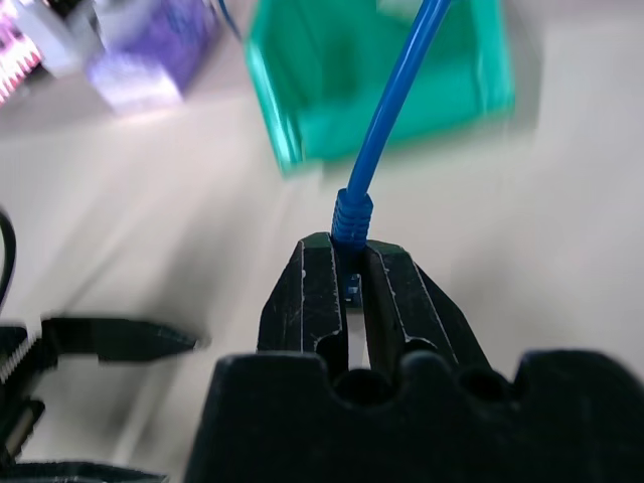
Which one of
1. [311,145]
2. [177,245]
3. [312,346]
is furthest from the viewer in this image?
[177,245]

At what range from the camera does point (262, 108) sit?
0.669 feet

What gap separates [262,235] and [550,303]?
5.73 inches

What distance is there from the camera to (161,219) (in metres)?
0.274

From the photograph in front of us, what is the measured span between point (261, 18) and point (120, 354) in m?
0.194

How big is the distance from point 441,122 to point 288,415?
0.165 m

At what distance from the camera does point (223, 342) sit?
199 millimetres

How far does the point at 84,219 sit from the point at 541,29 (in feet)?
1.117

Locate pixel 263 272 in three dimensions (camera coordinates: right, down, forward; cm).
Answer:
(-2.8, 1.7, 21.3)

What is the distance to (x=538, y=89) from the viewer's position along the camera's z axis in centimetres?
20.0

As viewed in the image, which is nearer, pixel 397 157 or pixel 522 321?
pixel 522 321

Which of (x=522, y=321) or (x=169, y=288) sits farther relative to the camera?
(x=169, y=288)

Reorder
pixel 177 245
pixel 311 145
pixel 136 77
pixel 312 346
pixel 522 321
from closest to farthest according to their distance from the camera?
pixel 312 346 < pixel 522 321 < pixel 311 145 < pixel 177 245 < pixel 136 77

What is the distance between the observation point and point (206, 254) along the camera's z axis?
0.239 m

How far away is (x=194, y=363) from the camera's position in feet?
0.653

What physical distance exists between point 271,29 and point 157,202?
145 mm

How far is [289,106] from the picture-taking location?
209mm

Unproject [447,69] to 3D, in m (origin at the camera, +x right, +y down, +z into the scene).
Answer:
(0.058, -0.076, 0.175)

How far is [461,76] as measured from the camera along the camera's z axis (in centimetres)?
17.4

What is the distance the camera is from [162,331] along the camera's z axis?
0.199 m

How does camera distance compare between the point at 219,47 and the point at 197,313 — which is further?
the point at 219,47

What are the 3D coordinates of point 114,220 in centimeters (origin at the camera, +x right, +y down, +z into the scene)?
(-15.1, -1.5, 29.8)

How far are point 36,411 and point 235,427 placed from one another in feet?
0.569
